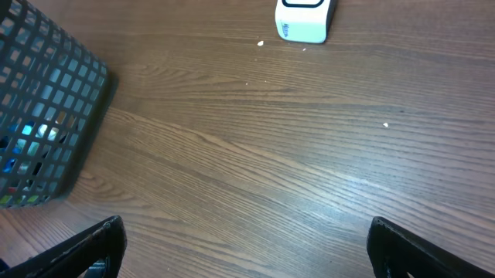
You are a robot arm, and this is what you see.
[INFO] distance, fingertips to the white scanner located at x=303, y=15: 15.8 inches
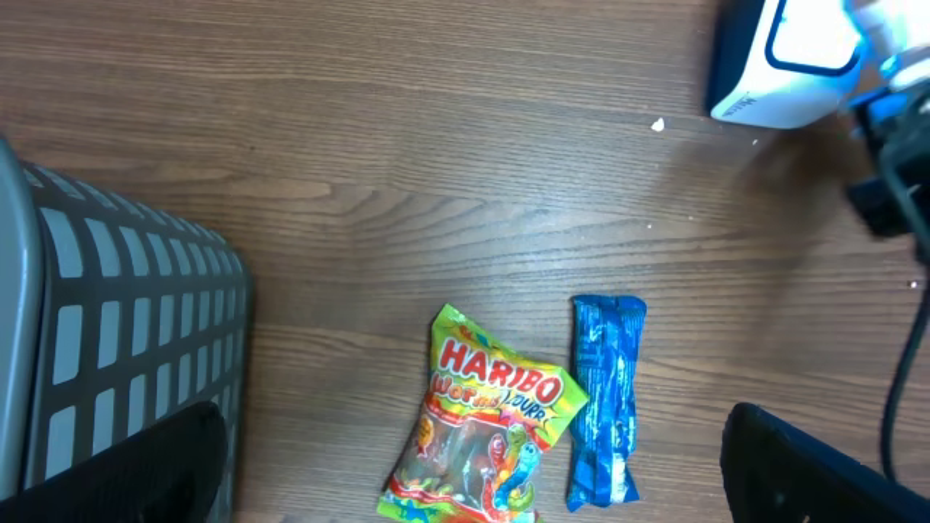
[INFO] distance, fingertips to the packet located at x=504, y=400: 11.4 inches
